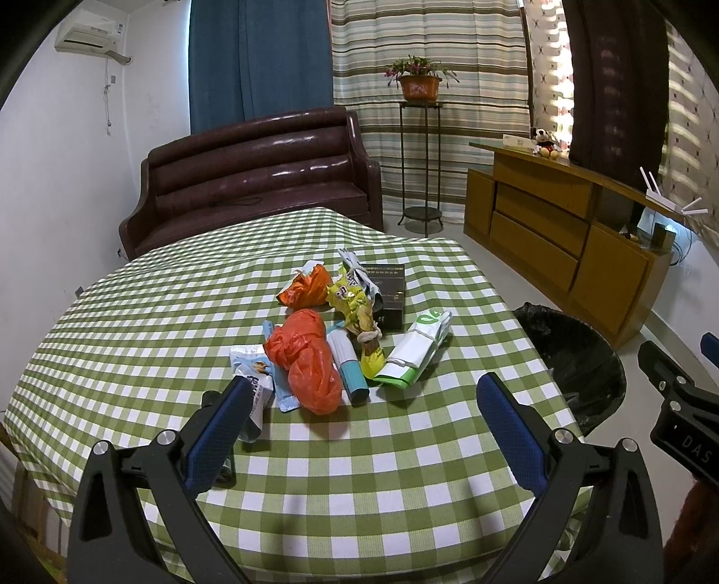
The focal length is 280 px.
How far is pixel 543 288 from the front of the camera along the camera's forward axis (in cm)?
121.2

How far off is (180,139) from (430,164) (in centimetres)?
206.9

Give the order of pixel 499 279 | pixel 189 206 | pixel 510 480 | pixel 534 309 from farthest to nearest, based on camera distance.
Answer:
pixel 189 206 → pixel 499 279 → pixel 534 309 → pixel 510 480

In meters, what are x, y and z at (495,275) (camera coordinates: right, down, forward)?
(0.733, -0.140, 1.415)

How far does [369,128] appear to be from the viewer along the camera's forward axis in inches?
77.95

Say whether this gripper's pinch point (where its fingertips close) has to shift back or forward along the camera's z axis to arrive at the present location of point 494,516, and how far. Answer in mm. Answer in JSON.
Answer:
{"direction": "back", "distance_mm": 23}

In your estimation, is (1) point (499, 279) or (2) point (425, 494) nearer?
(2) point (425, 494)

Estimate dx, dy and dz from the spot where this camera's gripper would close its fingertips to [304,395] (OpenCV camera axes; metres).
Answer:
(-0.037, 0.023, 0.030)

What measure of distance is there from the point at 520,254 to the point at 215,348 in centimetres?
152.3

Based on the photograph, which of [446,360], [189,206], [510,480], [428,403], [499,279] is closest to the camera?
[510,480]

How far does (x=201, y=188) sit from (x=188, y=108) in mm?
922

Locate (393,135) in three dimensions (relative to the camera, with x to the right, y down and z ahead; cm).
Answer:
(24.1, -133.7, 193.9)

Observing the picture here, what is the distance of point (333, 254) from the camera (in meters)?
0.38

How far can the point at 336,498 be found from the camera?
0.13 meters

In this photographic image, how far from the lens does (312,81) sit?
1745 millimetres

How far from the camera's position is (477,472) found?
5.30 inches

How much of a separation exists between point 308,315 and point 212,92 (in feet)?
8.44

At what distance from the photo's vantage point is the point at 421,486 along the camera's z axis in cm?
13.3

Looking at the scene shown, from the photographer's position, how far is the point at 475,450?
0.483ft

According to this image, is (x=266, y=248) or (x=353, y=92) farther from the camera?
(x=353, y=92)

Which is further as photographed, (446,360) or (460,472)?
(446,360)

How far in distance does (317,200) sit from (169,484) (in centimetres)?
176.9

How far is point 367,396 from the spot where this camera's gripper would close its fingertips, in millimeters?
64

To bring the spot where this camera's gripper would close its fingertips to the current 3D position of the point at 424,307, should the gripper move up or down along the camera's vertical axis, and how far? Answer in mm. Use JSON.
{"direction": "up", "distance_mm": 28}

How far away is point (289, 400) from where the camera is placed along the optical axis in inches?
7.38

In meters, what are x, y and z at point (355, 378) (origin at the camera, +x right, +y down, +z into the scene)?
(-0.006, 0.054, 0.187)

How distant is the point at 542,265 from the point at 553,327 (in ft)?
3.40
